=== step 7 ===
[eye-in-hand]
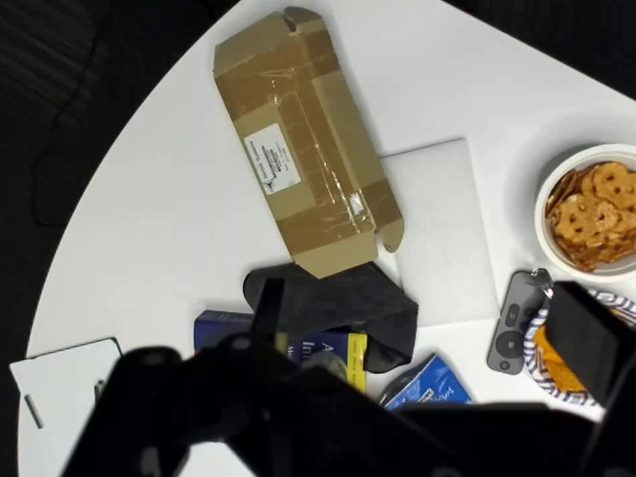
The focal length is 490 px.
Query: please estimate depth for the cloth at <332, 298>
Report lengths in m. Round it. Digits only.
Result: 0.62
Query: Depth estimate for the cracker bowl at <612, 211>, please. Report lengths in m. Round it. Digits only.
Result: 0.55
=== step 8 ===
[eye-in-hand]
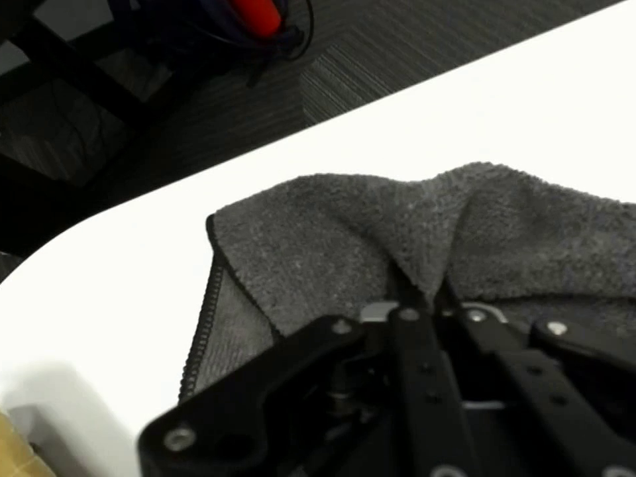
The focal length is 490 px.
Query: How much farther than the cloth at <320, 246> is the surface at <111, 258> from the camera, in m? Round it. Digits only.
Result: 0.07
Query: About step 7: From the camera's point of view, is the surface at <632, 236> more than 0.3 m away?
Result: yes
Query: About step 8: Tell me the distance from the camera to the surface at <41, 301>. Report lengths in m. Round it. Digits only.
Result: 0.24
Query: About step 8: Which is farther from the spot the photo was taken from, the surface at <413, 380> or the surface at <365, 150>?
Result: surface at <365, 150>
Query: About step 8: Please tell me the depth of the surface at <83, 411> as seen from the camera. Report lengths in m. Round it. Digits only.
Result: 0.22
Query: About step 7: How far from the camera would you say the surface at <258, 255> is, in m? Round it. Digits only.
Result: 0.68
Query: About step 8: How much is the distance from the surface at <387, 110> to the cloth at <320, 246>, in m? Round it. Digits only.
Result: 0.07
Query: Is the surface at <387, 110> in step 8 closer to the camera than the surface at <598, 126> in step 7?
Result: yes
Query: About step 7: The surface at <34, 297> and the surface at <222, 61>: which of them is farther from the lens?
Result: surface at <34, 297>
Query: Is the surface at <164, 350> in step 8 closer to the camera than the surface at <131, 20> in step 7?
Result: yes
